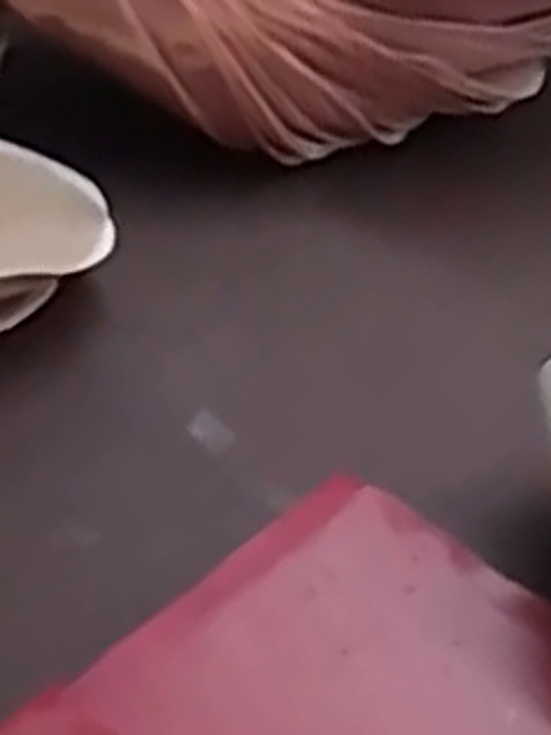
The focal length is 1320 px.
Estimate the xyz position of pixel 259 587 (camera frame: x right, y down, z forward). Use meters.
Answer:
(-0.005, 0.071, 0.430)

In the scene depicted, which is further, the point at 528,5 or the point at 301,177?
the point at 301,177

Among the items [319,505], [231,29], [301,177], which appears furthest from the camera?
[301,177]

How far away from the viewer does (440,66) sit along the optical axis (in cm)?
60.6

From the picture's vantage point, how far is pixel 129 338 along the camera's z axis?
1.859ft

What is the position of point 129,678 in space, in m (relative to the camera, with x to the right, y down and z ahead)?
(-0.044, 0.095, 0.406)

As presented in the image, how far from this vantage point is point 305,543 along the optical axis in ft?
1.449

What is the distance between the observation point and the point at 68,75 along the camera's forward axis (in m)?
0.653

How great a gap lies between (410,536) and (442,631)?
3.7 centimetres

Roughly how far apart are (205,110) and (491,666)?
1.012 ft

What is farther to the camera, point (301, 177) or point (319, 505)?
point (301, 177)

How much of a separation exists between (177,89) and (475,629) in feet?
0.966

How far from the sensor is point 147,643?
1.363ft

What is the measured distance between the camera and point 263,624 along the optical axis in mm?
420

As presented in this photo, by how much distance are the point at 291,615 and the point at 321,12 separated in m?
0.269

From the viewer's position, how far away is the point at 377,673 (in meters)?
0.410

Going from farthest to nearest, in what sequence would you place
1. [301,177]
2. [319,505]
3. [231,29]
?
[301,177] → [231,29] → [319,505]

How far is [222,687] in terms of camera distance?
0.404 m

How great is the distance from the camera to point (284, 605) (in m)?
0.425

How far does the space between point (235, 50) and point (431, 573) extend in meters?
0.256

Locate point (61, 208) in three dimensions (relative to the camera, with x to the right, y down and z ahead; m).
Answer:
(-0.095, -0.071, 0.600)
